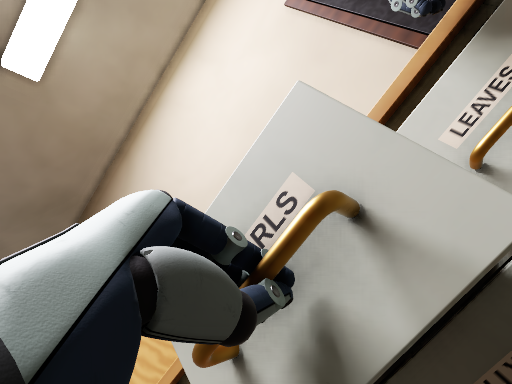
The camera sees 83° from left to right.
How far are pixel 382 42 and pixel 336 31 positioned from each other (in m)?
0.164

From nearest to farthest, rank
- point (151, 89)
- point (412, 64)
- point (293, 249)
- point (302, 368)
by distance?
point (293, 249)
point (302, 368)
point (412, 64)
point (151, 89)

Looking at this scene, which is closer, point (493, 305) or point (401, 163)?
point (401, 163)

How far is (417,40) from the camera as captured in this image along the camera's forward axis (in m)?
0.739

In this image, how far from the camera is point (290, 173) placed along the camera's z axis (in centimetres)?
17.7

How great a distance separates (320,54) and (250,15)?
0.428m

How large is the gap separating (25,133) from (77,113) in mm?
224

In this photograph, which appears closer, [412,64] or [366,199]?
[366,199]

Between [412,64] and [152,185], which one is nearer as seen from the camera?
[412,64]

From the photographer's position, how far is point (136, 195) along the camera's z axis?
0.351 feet

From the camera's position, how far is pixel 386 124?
0.350 meters

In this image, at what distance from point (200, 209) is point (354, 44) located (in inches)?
29.47

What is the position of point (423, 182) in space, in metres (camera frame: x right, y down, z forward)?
(0.077, -0.004, 0.133)

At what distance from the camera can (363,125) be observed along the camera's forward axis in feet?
0.511

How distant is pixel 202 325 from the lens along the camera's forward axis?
8.2cm

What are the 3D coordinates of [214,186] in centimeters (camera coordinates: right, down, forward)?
(-15.4, -2.0, 107.3)

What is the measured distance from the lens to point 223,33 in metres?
1.238

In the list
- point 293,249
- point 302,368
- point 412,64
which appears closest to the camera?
point 293,249

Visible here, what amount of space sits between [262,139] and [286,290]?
0.101 m

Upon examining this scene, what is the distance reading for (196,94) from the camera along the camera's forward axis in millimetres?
1259

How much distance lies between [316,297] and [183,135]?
3.910ft

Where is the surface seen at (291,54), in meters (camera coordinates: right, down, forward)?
(0.122, -0.472, 0.989)

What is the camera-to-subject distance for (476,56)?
0.293m
